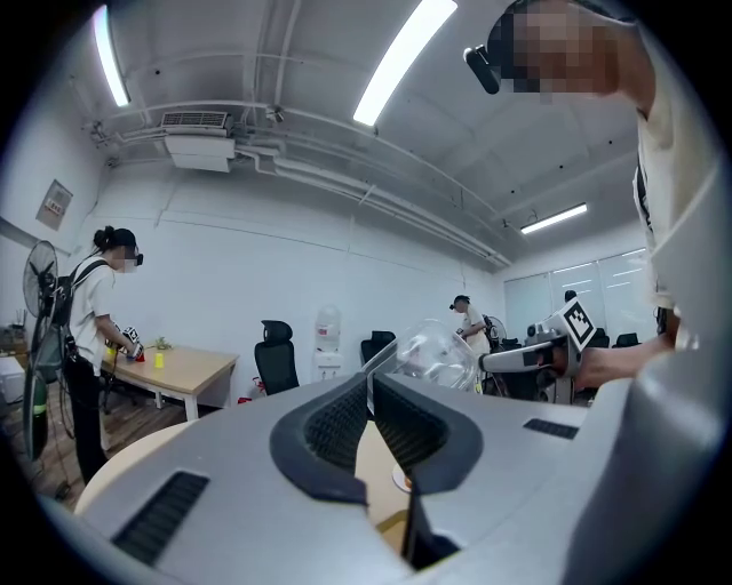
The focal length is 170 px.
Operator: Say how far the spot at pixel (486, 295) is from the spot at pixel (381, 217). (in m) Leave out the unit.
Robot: 2.96
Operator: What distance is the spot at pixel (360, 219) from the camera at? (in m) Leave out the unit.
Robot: 2.44
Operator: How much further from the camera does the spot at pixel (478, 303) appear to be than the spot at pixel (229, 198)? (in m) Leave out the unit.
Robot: 1.57
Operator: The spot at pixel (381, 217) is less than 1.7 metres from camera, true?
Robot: no
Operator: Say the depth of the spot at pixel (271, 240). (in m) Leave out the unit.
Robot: 1.88
